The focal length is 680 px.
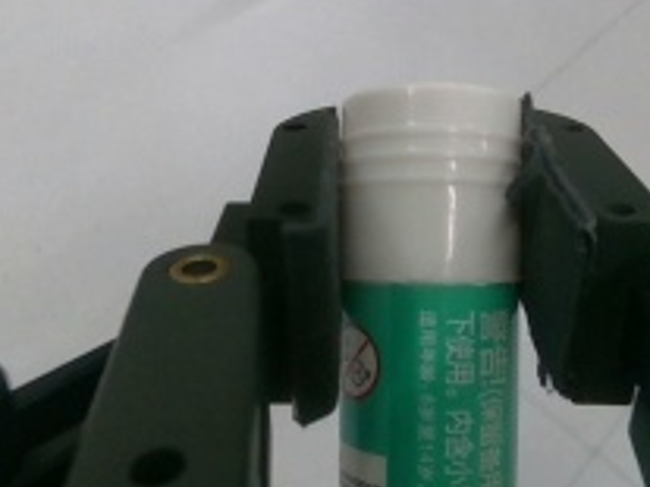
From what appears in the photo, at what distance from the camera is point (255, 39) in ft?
0.890

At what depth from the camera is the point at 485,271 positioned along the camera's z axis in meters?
0.089

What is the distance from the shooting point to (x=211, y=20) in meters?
0.278

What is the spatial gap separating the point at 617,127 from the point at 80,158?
0.191m

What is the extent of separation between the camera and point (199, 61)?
0.868ft

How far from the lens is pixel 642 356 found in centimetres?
7.8

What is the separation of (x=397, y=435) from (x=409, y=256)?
2.3 centimetres

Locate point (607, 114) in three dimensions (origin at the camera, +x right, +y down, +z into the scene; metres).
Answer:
(0.105, -0.048, 0.245)

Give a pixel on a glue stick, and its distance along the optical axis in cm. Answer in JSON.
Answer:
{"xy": [428, 246], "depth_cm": 8.9}

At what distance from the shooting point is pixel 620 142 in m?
0.237

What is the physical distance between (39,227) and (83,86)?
0.206 feet

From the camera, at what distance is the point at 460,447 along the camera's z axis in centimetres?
8.6

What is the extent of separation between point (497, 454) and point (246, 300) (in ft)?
0.132

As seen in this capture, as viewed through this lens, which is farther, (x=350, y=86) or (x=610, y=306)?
(x=350, y=86)

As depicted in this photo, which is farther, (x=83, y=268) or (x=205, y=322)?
(x=83, y=268)

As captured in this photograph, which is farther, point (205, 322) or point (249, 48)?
point (249, 48)

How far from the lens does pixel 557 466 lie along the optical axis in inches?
7.06

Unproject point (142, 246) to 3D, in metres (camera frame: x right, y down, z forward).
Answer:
(-0.057, 0.001, 0.221)
